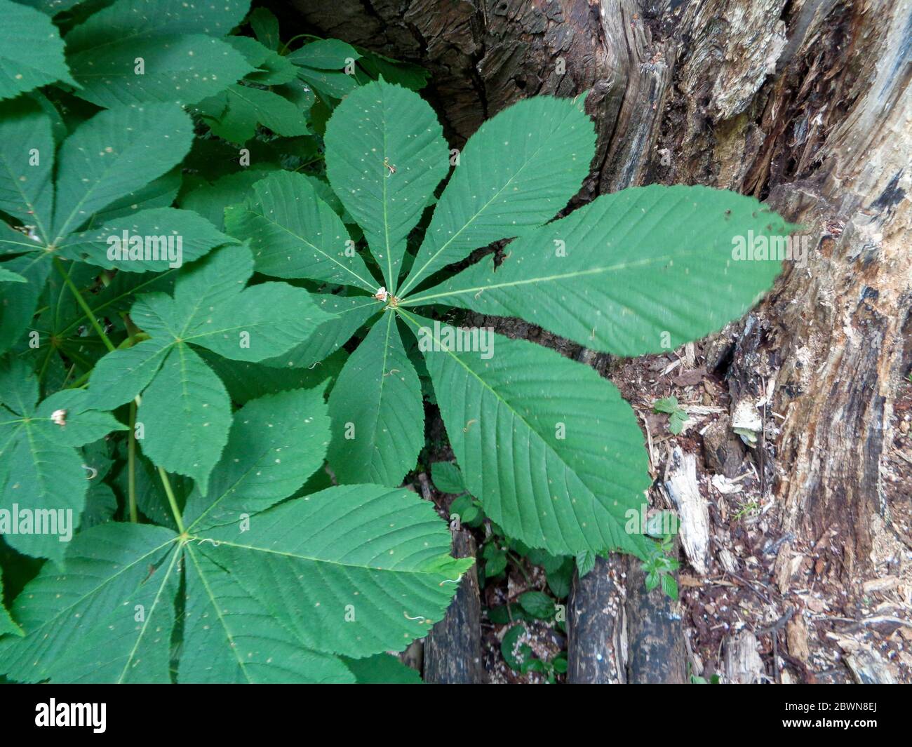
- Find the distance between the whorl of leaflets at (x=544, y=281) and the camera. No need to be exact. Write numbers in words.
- Thirty centimetres
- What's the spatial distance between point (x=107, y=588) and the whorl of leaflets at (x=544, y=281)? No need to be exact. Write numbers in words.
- Twenty-four centimetres
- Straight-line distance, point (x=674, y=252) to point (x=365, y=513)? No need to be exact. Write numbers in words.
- Seventeen centimetres
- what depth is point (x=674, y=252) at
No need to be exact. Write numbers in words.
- Twenty-seven centimetres
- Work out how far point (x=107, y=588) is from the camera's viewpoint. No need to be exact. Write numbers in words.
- Twenty-eight centimetres
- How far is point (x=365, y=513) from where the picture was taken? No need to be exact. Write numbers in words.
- Twenty-eight centimetres
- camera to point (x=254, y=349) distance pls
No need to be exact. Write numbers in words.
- Twenty-seven centimetres
